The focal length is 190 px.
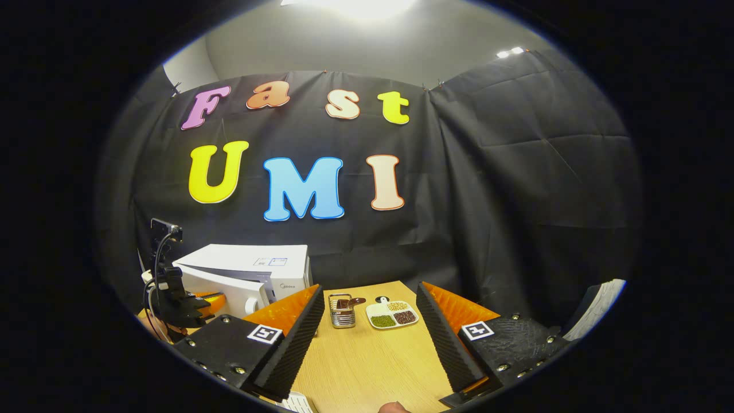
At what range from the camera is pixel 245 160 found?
2.073 ft

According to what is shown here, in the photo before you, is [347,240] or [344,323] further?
[347,240]

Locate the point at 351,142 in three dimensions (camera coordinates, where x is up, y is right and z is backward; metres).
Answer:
(0.359, -0.082, -0.807)

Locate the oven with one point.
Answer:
(252, 267)

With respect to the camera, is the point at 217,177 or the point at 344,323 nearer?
the point at 344,323

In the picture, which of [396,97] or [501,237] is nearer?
[501,237]

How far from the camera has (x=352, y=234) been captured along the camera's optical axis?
2.579 feet

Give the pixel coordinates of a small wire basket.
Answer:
[342, 312]

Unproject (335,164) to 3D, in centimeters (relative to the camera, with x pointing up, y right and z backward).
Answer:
(22.8, -14.8, -77.8)

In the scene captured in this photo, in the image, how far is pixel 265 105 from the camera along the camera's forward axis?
0.656 metres

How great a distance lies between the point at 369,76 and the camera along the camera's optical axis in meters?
0.869

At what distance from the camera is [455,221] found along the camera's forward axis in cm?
86.1

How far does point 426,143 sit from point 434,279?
0.824 meters

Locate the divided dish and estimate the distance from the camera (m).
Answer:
(393, 315), 0.485 m

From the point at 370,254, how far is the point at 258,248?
1.546ft

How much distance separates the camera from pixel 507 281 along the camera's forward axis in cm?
58.9

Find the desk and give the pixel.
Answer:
(367, 367)

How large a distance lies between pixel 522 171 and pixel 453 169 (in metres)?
0.377

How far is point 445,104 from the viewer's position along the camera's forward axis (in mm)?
875

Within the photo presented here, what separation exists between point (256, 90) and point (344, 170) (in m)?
0.719

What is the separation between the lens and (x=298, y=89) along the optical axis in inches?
28.14
